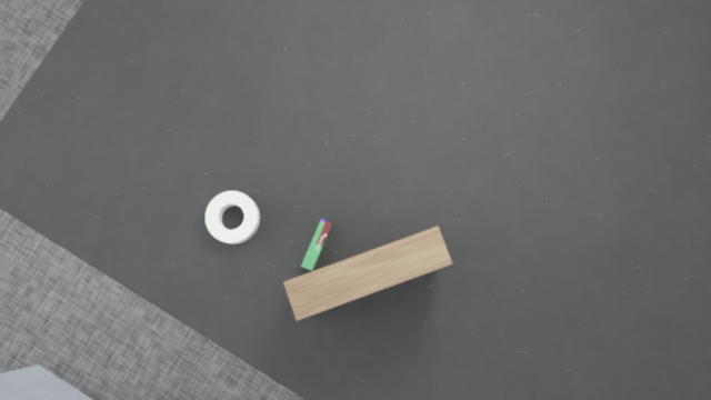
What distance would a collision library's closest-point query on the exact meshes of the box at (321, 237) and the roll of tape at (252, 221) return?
Approx. 0.070 m
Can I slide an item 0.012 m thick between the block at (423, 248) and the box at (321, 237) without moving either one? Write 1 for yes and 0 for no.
0
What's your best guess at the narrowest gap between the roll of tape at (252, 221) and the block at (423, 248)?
Approx. 0.080 m
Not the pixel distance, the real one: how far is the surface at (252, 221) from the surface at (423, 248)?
Approx. 0.228 m
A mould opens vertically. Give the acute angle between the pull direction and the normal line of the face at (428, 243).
Approx. 0 deg
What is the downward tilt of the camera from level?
Approx. 82 deg
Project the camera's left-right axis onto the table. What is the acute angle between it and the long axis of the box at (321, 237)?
Approx. 67 deg
